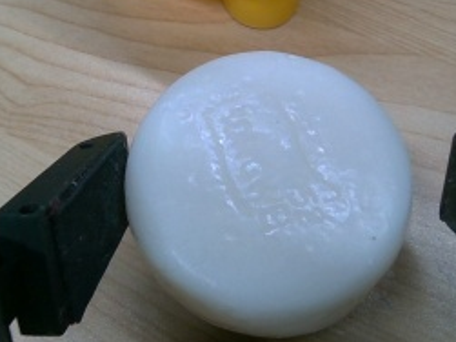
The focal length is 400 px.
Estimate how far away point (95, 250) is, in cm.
7.5
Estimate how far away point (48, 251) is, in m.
0.062
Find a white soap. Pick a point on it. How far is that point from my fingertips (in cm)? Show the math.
Where the fingertips would meet: at (284, 162), depth ≈ 11.2 cm
White soap: at (269, 195), depth ≈ 8.0 cm
Forward = object depth − fingertip depth = 8.0 − 11.2 = -3.2 cm
Right of the fingertips ≈ -0.6 cm
Down from the fingertips ≈ 0.5 cm
Distance = √(forward² + right² + down²) = √((-3.2)² + (-0.6)² + 0.5²) = 3.3 cm
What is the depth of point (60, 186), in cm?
6.8
